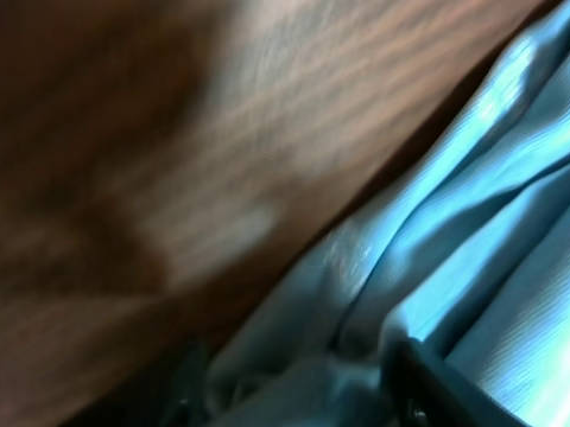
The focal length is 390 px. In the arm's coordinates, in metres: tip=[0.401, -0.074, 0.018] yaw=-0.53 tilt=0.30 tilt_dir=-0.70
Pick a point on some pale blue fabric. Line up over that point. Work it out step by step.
Pale blue fabric: pixel (521, 233)
Going straight down, the gripper lands at: (287, 320)
Error right in the picture ≈ 0.060 m
Error up in the picture ≈ 0.025 m
Picture right, in the arm's axes = (cos(yaw), sin(yaw)) = (cos(-0.53), sin(-0.53)) = (0.863, -0.506)
Picture up, in the arm's axes = (-sin(yaw), cos(yaw)) = (0.506, 0.863)
Move = error right × picture right + error up × picture up = 0.060 × (0.863, -0.506) + 0.025 × (0.506, 0.863) = (0.064, -0.009) m
Target = tip + move = (0.401, -0.074) + (0.064, -0.009) = (0.465, -0.083) m
Distance to move = √(0.064² + (-0.009)²) = 0.065 m
Already lined up (within 0.02 m)? 0.065 ≥ 0.02, so no
